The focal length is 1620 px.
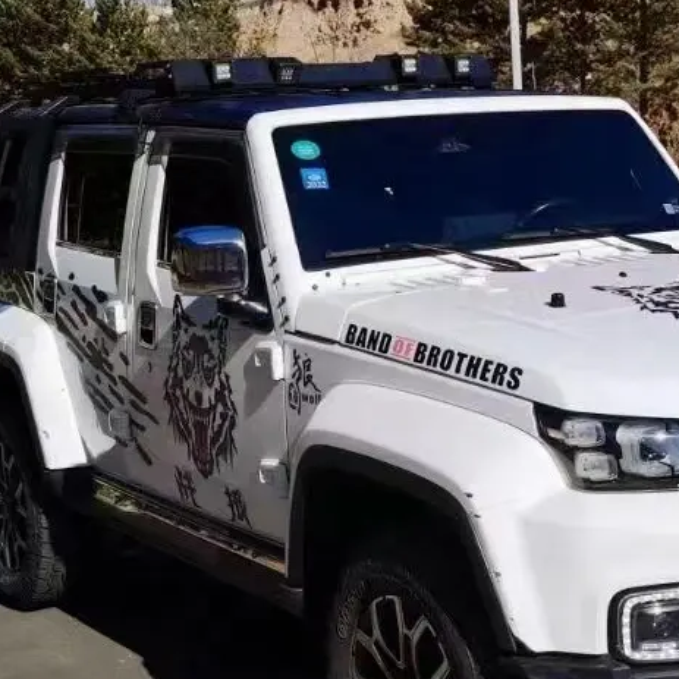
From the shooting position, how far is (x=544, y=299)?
4.31 metres

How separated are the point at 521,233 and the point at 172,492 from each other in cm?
140

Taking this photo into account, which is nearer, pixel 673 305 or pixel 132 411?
pixel 673 305

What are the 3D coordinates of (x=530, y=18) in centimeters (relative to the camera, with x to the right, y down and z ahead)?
(447, -754, 3776)

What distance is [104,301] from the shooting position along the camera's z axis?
5.70 m

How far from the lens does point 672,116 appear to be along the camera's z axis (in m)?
41.3

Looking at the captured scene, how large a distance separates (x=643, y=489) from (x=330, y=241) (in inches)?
58.5

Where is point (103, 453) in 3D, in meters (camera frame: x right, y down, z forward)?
(-0.83, 0.40, 5.83)

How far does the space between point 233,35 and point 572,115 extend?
50596mm

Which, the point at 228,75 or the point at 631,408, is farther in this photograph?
the point at 228,75

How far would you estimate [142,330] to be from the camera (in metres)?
5.41

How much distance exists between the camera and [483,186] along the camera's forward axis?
5048 mm

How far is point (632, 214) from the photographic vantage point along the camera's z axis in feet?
17.3

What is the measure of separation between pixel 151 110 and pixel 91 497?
1.40 meters

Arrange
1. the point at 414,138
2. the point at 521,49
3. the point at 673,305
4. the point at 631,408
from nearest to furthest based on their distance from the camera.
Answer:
1. the point at 631,408
2. the point at 673,305
3. the point at 414,138
4. the point at 521,49

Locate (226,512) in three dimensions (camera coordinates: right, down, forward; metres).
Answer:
(-0.34, 0.52, 4.92)

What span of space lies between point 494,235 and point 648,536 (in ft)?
5.50

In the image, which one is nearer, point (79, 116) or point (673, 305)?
point (673, 305)

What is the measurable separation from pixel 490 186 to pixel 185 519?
4.68 feet

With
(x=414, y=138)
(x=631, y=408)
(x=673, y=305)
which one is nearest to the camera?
(x=631, y=408)

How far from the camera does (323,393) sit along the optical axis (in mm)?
4328

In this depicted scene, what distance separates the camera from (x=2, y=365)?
639cm

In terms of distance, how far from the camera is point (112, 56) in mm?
55193
